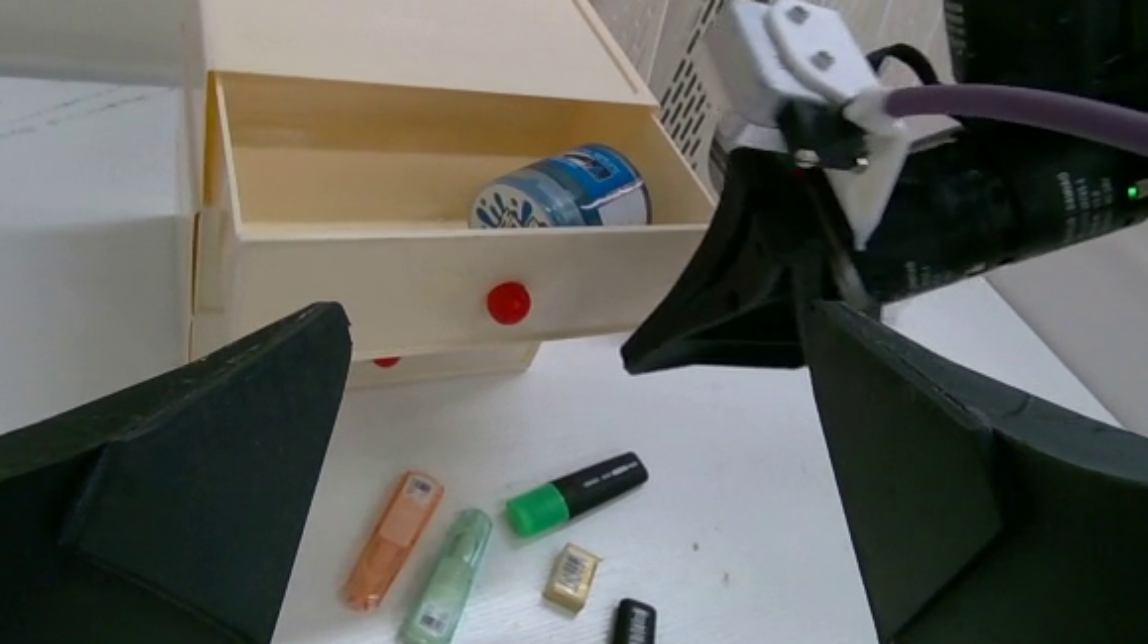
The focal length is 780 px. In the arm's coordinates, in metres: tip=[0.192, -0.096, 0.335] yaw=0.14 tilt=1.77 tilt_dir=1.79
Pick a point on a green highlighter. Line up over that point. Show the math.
Green highlighter: pixel (431, 623)
Spot straight below the gripper: below the picture
Gap right in the picture: about 0.028 m
Gap up in the picture: about 0.084 m
Picture right, in the arm's axes = (cos(yaw), sin(yaw)) = (cos(0.14), sin(0.14)) = (0.990, 0.140)
Picture up, in the arm's axes = (-sin(yaw), cos(yaw)) = (-0.140, 0.990)
Move = gap right * picture right + gap up * picture up = 0.028 * (0.990, 0.140) + 0.084 * (-0.140, 0.990) = (0.016, 0.087) m
Target = tip + move = (0.192, -0.096) + (0.016, 0.087) = (0.208, -0.009) m
Length of the move = sqrt(0.016^2 + 0.087^2) = 0.088 m
Lined up before the move (within 0.02 m)? 0.088 >= 0.02, so no
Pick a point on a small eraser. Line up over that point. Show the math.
Small eraser: pixel (572, 573)
Spot straight below the gripper: below the picture
Gap right in the picture: about 0.106 m
Gap up in the picture: about 0.125 m
Picture right, in the arm's axes = (cos(yaw), sin(yaw)) = (cos(0.14), sin(0.14)) = (0.990, 0.140)
Picture up, in the arm's axes = (-sin(yaw), cos(yaw)) = (-0.140, 0.990)
Move = gap right * picture right + gap up * picture up = 0.106 * (0.990, 0.140) + 0.125 * (-0.140, 0.990) = (0.087, 0.139) m
Target = tip + move = (0.192, -0.096) + (0.087, 0.139) = (0.279, 0.043) m
Length of the move = sqrt(0.087^2 + 0.139^2) = 0.164 m
Lined up before the move (within 0.02 m)? 0.164 >= 0.02, so no
